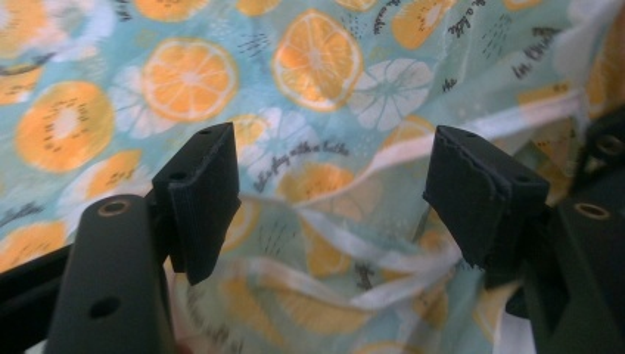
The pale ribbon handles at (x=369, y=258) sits 0.141 m from the camera.
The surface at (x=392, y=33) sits 0.176 m from the camera.
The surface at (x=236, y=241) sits 0.142 m from the camera.
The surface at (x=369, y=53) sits 0.173 m from the camera.
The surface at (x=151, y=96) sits 0.163 m from the camera.
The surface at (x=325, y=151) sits 0.157 m from the camera.
